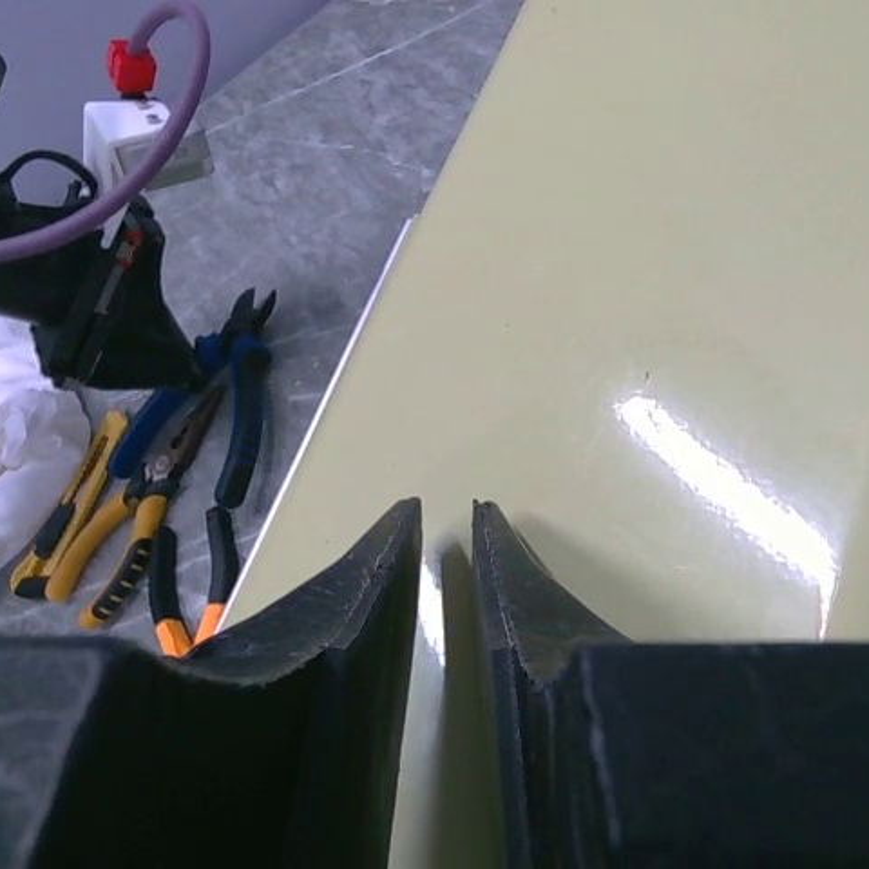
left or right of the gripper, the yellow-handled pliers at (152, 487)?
Left.
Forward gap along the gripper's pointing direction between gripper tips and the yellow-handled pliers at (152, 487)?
16.6 centimetres.
